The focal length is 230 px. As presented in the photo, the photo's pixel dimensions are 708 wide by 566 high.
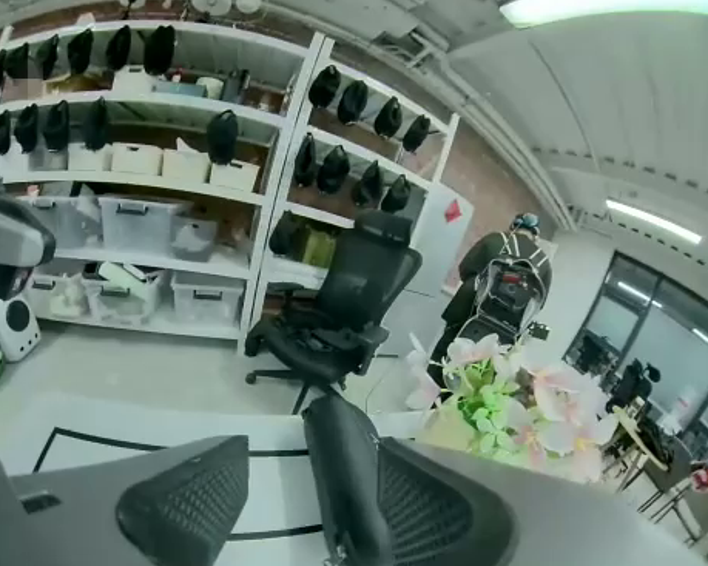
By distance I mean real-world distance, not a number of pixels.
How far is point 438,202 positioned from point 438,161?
29.3cm

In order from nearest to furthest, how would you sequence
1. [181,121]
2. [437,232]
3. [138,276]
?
[138,276] < [181,121] < [437,232]

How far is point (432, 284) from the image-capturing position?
1.99m

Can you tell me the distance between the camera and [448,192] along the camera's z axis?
170.2 cm

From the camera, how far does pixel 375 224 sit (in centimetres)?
135.0

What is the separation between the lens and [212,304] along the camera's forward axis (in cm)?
126.5

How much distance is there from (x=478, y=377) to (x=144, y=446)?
33.7 cm

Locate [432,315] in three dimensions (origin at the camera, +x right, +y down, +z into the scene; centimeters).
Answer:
(76.0, 29.6, 221.0)

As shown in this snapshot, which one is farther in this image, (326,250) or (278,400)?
(326,250)

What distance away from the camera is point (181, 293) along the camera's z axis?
44.54 inches

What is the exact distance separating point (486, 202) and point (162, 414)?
3.39 m

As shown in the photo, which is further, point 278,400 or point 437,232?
point 437,232

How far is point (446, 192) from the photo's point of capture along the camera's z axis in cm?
169.4

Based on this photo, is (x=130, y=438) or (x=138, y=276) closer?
(x=130, y=438)

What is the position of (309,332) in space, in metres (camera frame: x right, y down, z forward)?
(-0.219, 0.242, 1.113)

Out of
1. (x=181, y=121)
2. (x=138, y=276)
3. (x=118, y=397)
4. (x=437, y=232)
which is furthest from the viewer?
(x=437, y=232)

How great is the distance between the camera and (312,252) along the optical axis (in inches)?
66.30

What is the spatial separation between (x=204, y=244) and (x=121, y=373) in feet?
2.93

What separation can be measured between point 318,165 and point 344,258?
54.7 cm

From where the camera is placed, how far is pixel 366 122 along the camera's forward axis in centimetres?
170.1

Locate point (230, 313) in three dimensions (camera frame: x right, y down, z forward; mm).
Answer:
(-800, 185, 1370)

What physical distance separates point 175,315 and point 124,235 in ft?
1.92

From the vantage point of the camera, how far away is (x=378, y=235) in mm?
1337
